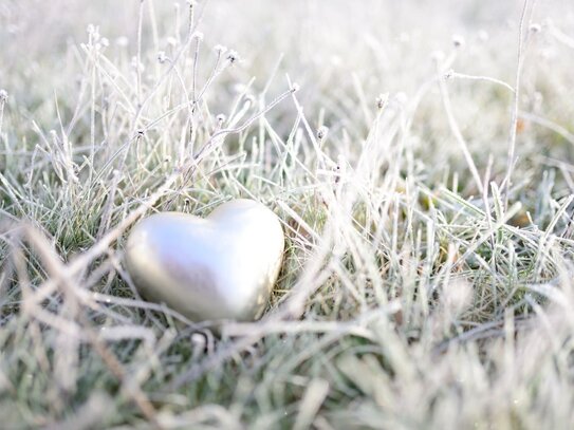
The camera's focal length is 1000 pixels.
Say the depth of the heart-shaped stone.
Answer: 44.7 cm
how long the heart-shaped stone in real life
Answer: 7.0 cm
